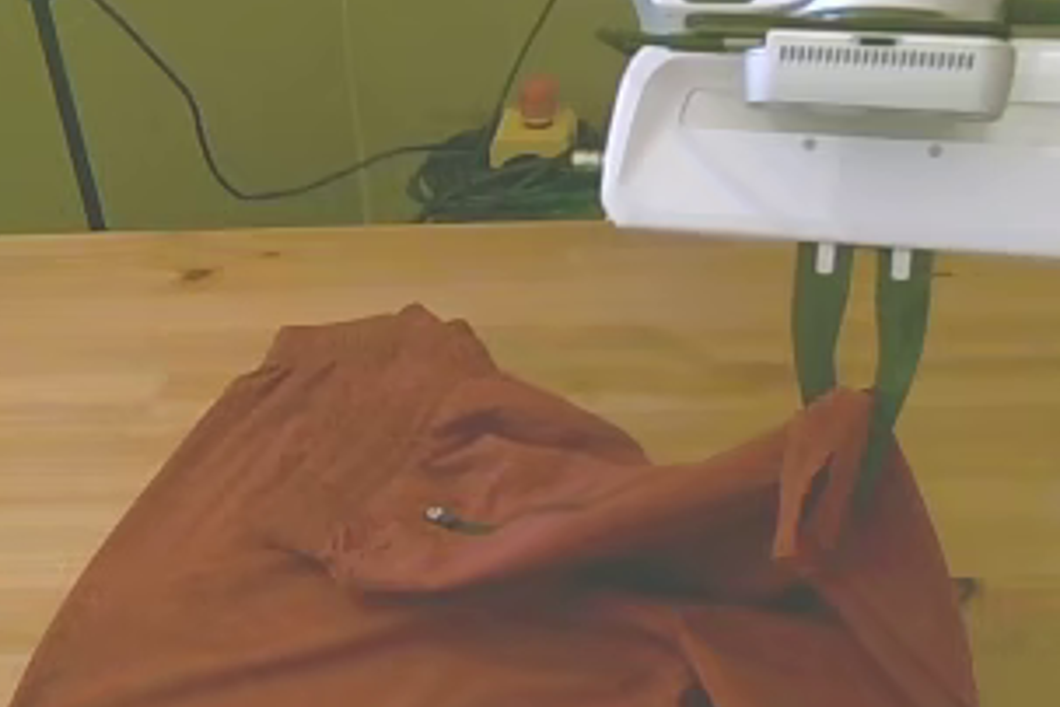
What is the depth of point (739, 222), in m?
0.508
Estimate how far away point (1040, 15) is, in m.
0.492
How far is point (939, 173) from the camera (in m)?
0.489
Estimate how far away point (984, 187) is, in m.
0.484
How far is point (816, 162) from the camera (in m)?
0.500
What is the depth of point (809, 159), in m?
0.501
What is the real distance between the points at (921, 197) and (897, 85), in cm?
4.2
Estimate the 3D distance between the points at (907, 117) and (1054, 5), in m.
0.065
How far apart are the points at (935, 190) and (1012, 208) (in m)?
0.027
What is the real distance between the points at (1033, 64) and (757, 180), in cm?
10.3
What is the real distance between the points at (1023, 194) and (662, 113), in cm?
13.2
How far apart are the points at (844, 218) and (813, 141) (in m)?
0.031
